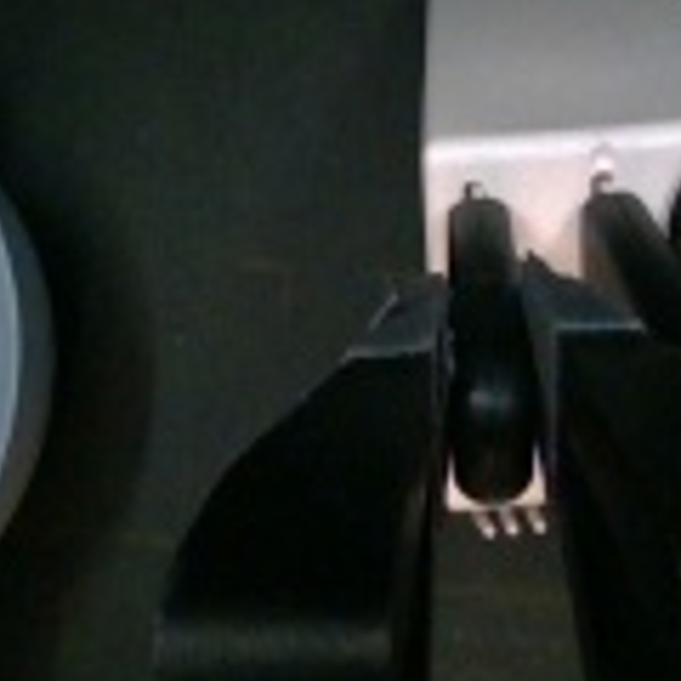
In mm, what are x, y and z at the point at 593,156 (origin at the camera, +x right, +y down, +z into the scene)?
(48, -26, 163)

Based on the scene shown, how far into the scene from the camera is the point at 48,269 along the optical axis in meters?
0.32

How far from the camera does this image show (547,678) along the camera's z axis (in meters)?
0.28

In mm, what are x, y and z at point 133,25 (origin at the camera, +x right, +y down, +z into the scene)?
(-74, -85, 321)

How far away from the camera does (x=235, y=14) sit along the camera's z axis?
1.029ft

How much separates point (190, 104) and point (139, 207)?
0.03 m

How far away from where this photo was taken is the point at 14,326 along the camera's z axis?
0.27 metres

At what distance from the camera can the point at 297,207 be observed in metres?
0.31

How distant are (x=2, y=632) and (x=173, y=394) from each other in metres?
0.08

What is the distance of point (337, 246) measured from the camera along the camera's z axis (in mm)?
303

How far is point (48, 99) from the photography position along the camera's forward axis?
326 millimetres

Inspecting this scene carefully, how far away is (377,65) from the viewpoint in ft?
0.99

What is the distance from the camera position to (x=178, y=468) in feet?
1.02

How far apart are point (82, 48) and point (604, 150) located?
22.1 cm

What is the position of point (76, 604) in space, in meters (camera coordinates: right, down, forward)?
(-0.086, 0.064, 0.315)

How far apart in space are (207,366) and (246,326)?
0.02 m

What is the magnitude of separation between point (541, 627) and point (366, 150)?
0.13 metres

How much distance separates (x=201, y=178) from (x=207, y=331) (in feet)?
0.13
